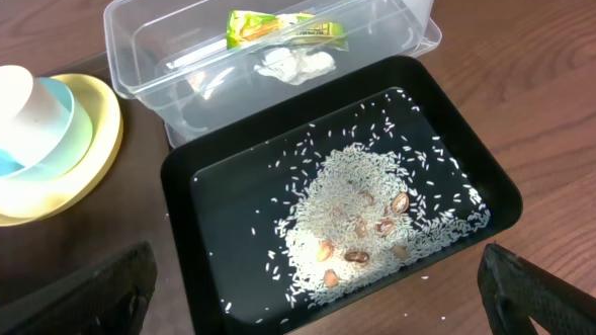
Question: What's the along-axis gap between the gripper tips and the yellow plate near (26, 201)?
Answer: 21.2 centimetres

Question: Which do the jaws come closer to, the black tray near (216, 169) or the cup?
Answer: the black tray

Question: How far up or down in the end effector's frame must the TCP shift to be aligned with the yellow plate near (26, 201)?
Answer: 11.7 centimetres down

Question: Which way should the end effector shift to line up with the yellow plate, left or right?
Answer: left

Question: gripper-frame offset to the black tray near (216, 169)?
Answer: 10.0 centimetres left, 8.5 centimetres down, 22.4 centimetres forward

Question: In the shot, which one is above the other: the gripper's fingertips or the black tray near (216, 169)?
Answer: the black tray near (216, 169)

